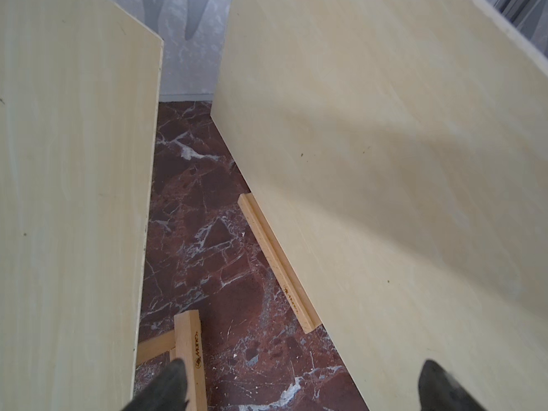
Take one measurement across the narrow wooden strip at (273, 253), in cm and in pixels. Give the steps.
Real size ≈ 19.1 cm
Edge pixels: (242, 194), (314, 329)
Size in pixels = √((314 − 242)² + (329 − 194)²) = 153 px
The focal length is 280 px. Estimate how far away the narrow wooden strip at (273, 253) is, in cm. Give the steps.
Distance from the camera = focal length × real size ÷ size in pixels = 280 × 19.1 ÷ 153 = 35.0 cm
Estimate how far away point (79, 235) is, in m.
0.190
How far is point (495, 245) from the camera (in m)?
0.172
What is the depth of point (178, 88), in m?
0.515
